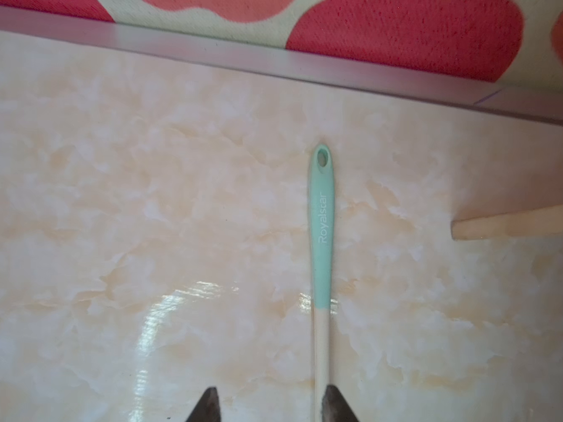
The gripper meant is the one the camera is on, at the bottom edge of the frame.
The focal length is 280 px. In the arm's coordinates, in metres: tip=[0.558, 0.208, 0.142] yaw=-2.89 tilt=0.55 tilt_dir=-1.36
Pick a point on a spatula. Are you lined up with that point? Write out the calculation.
Spatula: at (321, 244)
Going straight down, the gripper lands at: (265, 329)
Offset right in the picture ~ 0.042 m
Offset up in the picture ~ 0.060 m
Picture right, in the arm's axes = (cos(yaw), sin(yaw)) = (cos(-2.89), sin(-2.89)) = (-0.969, -0.249)
Picture up, in the arm's axes = (-sin(yaw), cos(yaw)) = (0.249, -0.969)
Move = offset right * picture right + offset up * picture up = 0.042 * (-0.969, -0.249) + 0.060 * (0.249, -0.969) = (-0.026, -0.069) m
New position = tip + move = (0.558, 0.208) + (-0.026, -0.069) = (0.532, 0.139) m
Length of the move = sqrt((-0.026)**2 + (-0.069)**2) = 0.074 m
Lined up (within 0.02 m)? 0.074 >= 0.02, so no
